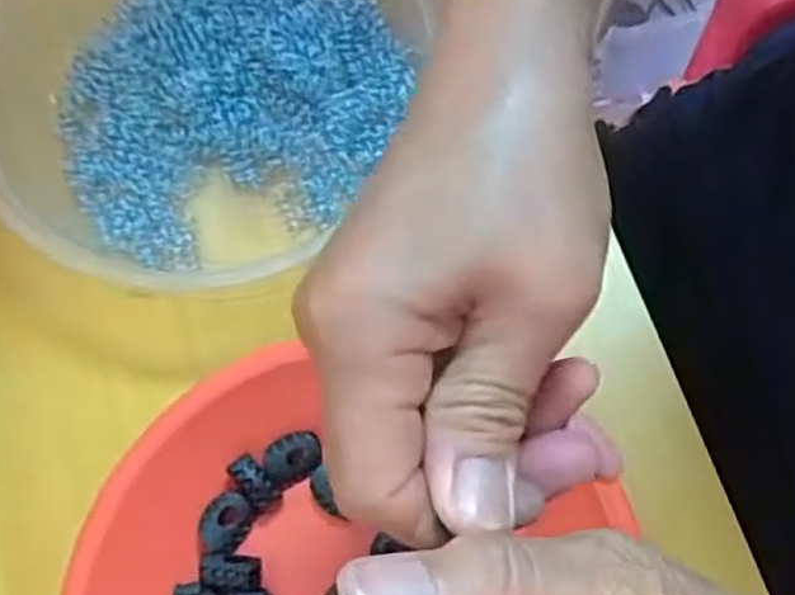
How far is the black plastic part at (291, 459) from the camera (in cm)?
32.9
